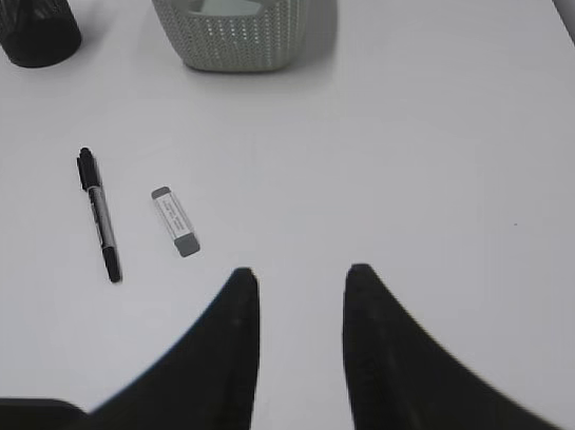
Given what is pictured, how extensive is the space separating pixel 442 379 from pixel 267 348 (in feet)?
0.92

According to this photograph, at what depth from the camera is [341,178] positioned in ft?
1.40

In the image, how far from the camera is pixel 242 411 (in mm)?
98

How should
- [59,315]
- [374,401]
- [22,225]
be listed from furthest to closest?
1. [22,225]
2. [59,315]
3. [374,401]

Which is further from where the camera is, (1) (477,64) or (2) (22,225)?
(1) (477,64)

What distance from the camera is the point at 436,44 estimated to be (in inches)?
20.45

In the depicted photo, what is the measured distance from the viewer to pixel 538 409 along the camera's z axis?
1.032 ft

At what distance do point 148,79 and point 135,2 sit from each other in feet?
0.45

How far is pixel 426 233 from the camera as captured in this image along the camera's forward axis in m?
0.39

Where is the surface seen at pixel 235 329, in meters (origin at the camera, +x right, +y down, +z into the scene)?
(-0.009, 0.020, 0.091)

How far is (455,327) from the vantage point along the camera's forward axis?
347 millimetres

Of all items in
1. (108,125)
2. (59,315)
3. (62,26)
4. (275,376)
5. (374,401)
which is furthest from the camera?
(62,26)

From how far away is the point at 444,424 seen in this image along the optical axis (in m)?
0.06

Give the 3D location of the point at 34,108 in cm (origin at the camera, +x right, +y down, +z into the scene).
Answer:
(-23.8, -10.1, 49.8)

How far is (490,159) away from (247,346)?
14.97 inches

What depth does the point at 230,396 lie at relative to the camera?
8.2cm

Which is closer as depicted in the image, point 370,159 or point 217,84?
point 370,159

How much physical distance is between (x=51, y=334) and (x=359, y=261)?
218mm

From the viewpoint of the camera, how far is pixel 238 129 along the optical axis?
1.534 feet

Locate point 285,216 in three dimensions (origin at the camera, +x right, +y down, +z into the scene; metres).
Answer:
(-0.002, 0.001, 0.408)

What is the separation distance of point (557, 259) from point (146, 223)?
310 mm

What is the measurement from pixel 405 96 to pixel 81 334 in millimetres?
336

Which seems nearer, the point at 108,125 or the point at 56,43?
the point at 108,125
